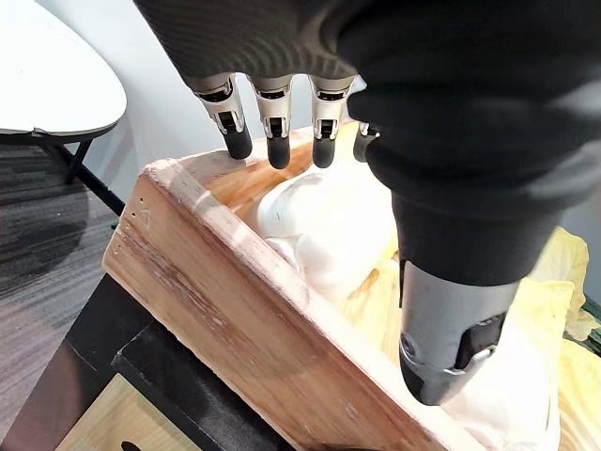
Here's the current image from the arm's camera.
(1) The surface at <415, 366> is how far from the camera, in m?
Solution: 0.079 meters
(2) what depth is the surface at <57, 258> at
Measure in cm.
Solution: 79.0 centimeters
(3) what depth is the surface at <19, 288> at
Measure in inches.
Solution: 27.1 inches
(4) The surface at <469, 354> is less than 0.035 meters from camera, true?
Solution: no
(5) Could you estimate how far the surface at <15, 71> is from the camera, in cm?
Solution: 57.5 centimeters
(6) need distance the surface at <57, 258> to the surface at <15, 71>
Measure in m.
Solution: 0.467 meters
